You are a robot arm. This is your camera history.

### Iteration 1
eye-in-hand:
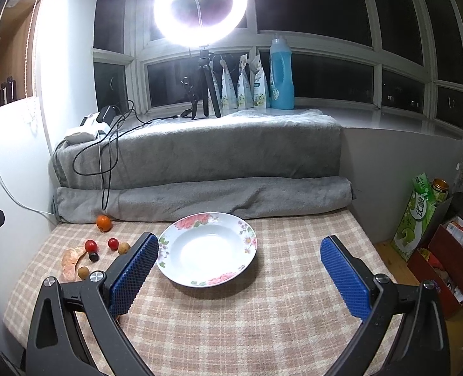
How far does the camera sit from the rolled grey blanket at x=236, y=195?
42.5 centimeters
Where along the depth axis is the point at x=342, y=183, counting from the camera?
39.8 centimeters

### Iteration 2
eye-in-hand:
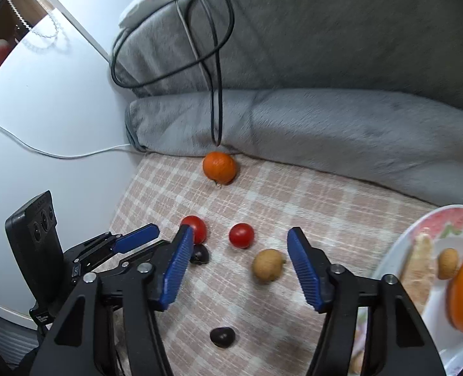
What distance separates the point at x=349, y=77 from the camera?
12.6 centimeters

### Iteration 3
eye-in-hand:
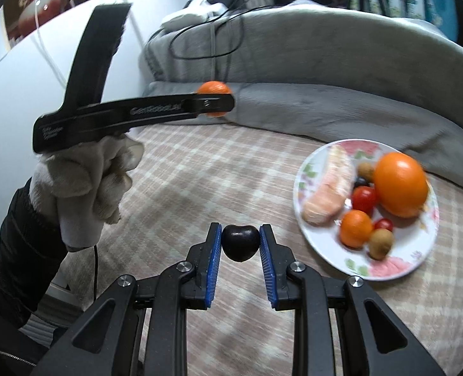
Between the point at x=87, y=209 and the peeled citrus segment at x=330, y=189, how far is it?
23.1 centimeters

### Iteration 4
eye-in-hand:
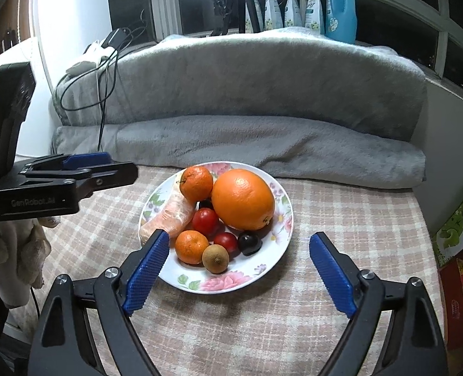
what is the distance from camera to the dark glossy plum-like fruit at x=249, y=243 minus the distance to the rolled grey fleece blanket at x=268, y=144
-8.3 centimeters
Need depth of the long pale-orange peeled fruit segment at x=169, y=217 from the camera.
21.5 centimeters
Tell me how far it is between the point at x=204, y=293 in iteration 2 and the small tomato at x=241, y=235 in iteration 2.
8.0 centimeters
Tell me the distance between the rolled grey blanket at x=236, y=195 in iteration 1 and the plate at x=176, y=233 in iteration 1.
15.2 centimeters
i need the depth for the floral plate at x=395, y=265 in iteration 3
11.9 centimeters
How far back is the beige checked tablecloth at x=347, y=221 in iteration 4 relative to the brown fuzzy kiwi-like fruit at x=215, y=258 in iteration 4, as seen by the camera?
5.3 centimeters
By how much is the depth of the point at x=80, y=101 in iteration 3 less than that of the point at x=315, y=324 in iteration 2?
4.0 centimeters
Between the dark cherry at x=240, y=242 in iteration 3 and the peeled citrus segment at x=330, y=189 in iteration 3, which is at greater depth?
the peeled citrus segment
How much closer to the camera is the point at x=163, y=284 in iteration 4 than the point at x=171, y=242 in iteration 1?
15.3 centimeters
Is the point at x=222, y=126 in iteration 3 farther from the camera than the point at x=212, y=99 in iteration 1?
no
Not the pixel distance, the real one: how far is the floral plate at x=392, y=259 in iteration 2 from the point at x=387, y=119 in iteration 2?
10.6 centimeters
